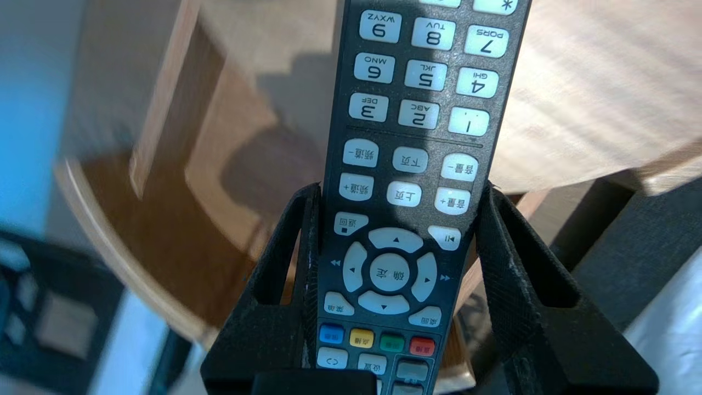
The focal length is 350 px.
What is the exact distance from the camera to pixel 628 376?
2.42 inches

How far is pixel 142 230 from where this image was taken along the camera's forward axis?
0.834ft

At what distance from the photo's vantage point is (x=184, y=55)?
23.7 cm

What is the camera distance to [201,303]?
256 mm

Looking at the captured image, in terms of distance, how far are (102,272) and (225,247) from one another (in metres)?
0.152

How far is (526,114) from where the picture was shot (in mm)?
192

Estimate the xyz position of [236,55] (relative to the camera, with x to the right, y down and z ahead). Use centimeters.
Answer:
(-6.2, -7.6, 18.5)

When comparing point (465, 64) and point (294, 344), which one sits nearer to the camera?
point (294, 344)

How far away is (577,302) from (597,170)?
160 millimetres

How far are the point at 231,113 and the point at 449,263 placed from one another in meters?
0.253

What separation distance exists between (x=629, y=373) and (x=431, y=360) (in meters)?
0.066

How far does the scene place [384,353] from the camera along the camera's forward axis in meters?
0.119

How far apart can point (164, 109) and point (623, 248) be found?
71.8 centimetres

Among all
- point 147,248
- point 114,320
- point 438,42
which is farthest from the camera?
point 114,320

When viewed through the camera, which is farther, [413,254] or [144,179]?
[144,179]

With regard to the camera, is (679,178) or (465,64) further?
(679,178)

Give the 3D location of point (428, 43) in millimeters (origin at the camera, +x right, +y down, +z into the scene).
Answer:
(20, -42, 94)

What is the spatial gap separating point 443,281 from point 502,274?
0.086 ft

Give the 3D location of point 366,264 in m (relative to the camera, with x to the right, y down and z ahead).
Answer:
(0.004, 0.021, 0.112)

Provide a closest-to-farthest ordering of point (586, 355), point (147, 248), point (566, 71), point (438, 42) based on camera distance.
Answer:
point (586, 355) < point (438, 42) < point (566, 71) < point (147, 248)

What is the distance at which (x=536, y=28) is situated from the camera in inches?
6.88

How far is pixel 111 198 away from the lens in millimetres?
245

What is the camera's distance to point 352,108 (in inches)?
3.96
